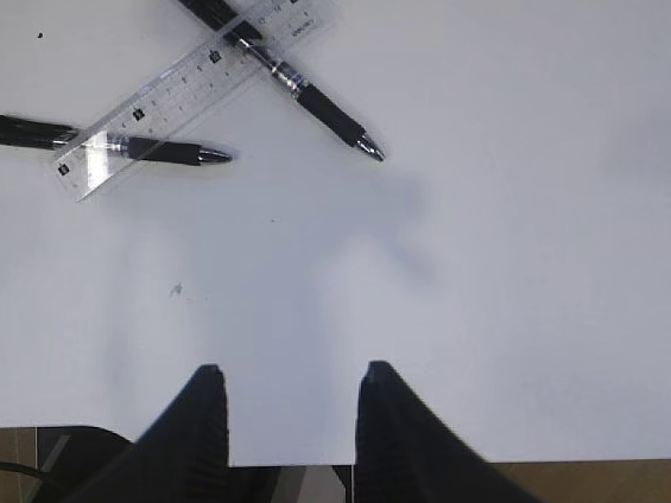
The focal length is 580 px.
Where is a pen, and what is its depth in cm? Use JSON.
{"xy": [1, 129], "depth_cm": 31.6}
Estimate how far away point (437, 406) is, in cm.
30.0
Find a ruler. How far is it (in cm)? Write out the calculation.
Pixel: (168, 103)
Opposite edges: (177, 62), (210, 107)
Span in the image = sqrt((210 - 177)**2 + (107 - 62)**2) = 56 px
Physical span ~ 2.8 cm
Distance = focal length * physical span / span in the image = 580 * 2.8 / 56 = 29.0 cm
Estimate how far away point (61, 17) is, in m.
0.32
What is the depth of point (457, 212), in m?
0.30
